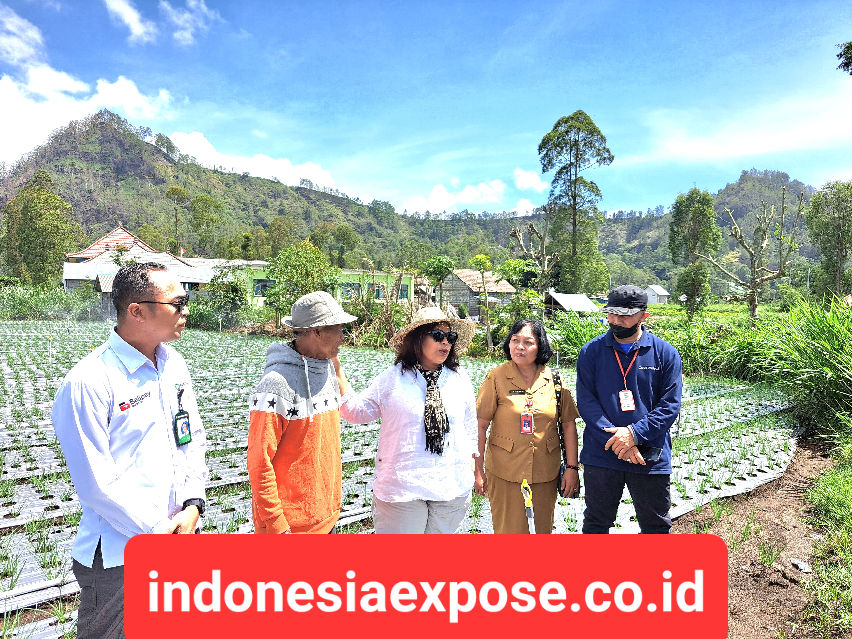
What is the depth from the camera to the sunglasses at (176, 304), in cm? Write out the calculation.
Opposite edges: (138, 303), (188, 298)
Real size across the line of sight ≈ 15.5 cm
Size in pixels = √((188 - 138)² + (303 - 298)²) = 50 px
Focal length ≈ 590 px
Depth = focal length · real size / size in pixels = 590 · 15.5 / 50 = 182.9 cm
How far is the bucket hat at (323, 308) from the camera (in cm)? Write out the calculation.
Opposite edges: (282, 323), (347, 312)
Real size across the line of sight ≈ 25.9 cm
Size in pixels = √((347 - 282)² + (323 - 312)²) = 66 px
Depth = focal length · real size / size in pixels = 590 · 25.9 / 66 = 231.5 cm
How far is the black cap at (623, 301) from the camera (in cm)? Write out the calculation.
Opposite edges: (600, 308), (646, 308)
Real size across the line of sight ≈ 21.1 cm
Size in pixels = 646 - 600 = 46 px
Depth = focal length · real size / size in pixels = 590 · 21.1 / 46 = 270.6 cm
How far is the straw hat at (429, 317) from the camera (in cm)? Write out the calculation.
Opposite edges: (393, 335), (474, 334)
Real size across the line of sight ≈ 34.3 cm
Size in pixels = √((474 - 393)² + (335 - 334)²) = 81 px
Depth = focal length · real size / size in pixels = 590 · 34.3 / 81 = 249.8 cm
